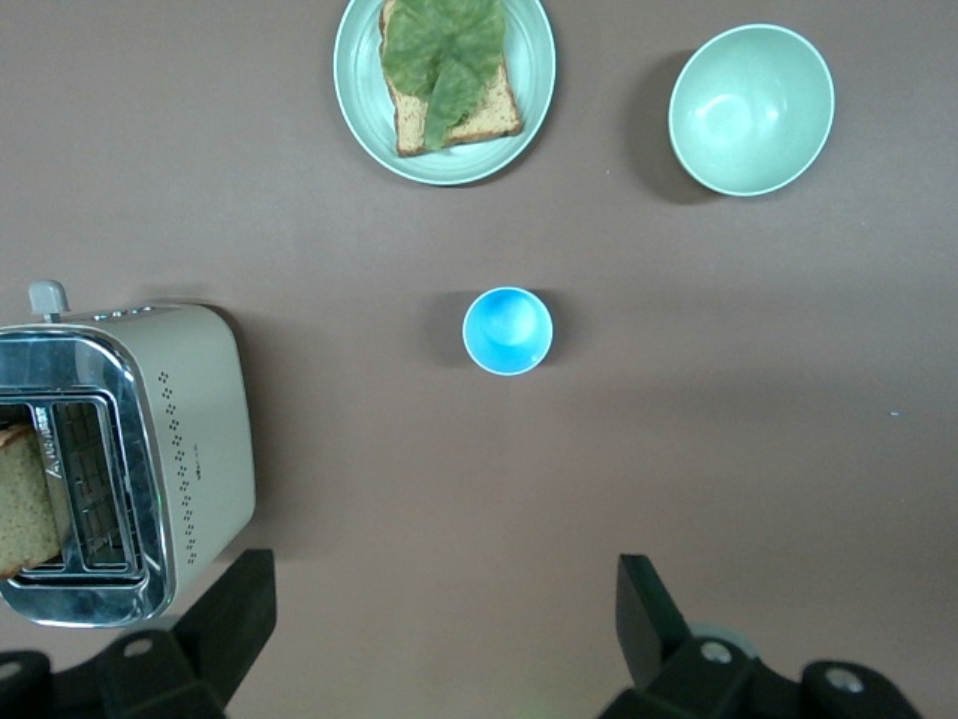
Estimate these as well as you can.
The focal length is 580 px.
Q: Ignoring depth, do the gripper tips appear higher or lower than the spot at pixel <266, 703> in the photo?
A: The gripper tips are higher in the photo.
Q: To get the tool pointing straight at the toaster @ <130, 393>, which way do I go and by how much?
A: That's 25.4 cm to the left and 1.8 cm up.
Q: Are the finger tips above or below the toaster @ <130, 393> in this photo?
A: In the photo, the finger tips are below the toaster @ <130, 393>.
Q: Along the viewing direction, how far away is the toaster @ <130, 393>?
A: I'd say 43.0 cm.
